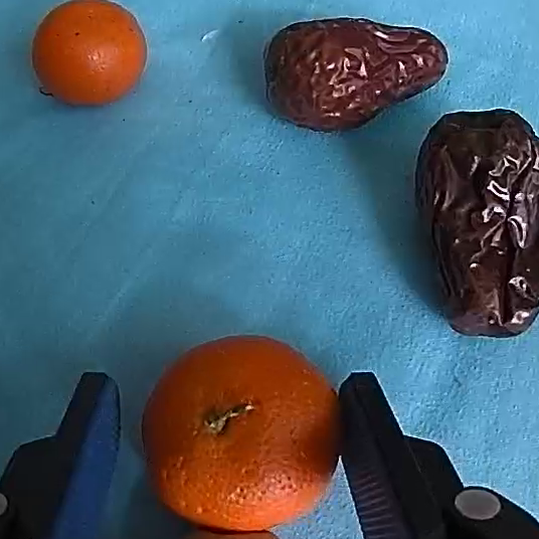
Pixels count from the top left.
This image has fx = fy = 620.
<question>Now find how far the blue flowered cloth at (54, 240) is from the orange at (238, 421). Measure in cm. Round it.</question>
<answer>8 cm</answer>
<question>How wide is the orange at (238, 421), so I know how far to open the claw? Measure in cm. Round it.</question>
<answer>4 cm</answer>
